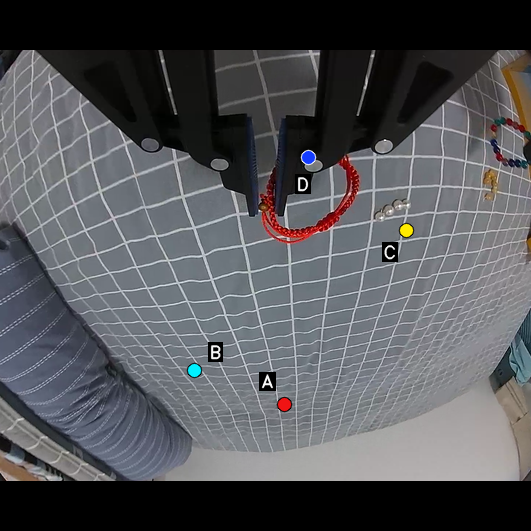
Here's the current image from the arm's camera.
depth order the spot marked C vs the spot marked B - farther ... spot marked B
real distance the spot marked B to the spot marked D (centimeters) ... 46.4
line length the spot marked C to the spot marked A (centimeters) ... 52.4
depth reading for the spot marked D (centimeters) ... 6.9
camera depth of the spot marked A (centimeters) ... 52.5
